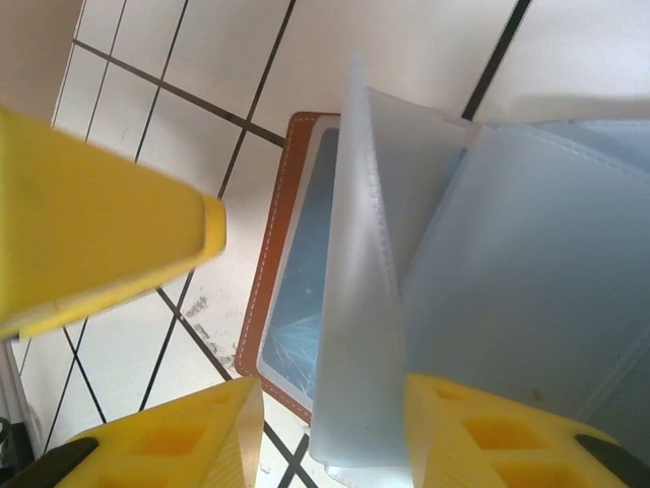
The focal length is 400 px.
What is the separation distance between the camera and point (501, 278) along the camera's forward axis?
3.69 inches

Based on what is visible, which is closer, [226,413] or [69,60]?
[226,413]

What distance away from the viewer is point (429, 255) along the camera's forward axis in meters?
0.11

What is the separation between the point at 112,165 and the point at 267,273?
3.44 inches

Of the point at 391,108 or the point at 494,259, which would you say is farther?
the point at 391,108

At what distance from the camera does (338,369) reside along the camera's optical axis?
9.6cm

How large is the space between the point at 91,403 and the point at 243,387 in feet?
0.78

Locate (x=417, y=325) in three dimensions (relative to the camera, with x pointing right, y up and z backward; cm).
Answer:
(2.5, -2.0, -10.6)

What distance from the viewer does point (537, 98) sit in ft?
0.34

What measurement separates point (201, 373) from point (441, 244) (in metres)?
0.13

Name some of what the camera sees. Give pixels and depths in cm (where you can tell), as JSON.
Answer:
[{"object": "holder", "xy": [266, 275], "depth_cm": 15.4}, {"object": "raised sleeve", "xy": [356, 253]}]

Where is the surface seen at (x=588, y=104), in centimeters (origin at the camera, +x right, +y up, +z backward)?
(6.3, 3.4, -9.5)

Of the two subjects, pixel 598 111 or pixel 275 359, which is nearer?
pixel 598 111

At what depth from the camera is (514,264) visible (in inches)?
3.63

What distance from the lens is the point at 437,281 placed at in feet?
0.34

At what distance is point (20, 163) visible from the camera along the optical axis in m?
0.06

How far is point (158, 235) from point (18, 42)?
444 mm

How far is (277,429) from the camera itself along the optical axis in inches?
5.93
